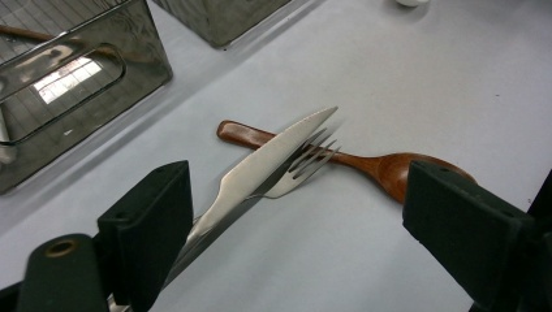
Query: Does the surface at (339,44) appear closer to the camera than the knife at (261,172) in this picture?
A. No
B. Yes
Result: A. No
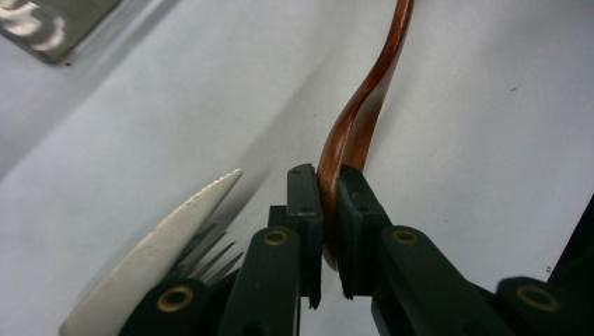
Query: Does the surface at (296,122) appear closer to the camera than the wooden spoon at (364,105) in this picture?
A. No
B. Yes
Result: A. No
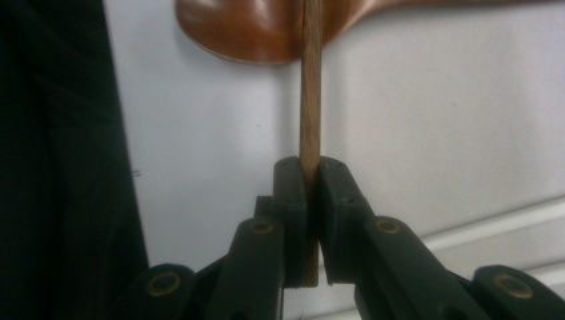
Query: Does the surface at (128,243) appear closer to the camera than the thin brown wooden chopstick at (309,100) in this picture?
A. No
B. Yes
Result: A. No
